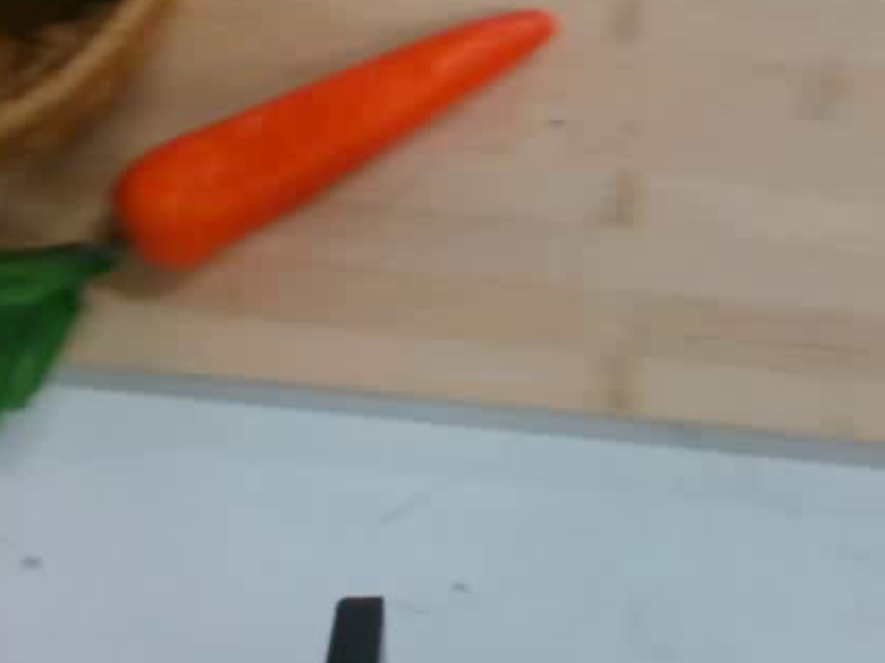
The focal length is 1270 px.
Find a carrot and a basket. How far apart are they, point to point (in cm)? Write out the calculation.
Carrot: pixel (216, 184), depth ≈ 42.8 cm
Basket: pixel (5, 74), depth ≈ 45.4 cm
Difference across the image ≈ 9.0 cm
Depth difference = 45.4 − 42.8 = 2.6 cm
Distance = √(difference across the image² + depth difference²) = √(9.0² + 2.6²) = 9.4 cm
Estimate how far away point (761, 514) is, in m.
0.443
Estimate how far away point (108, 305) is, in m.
0.453
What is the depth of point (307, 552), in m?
0.445
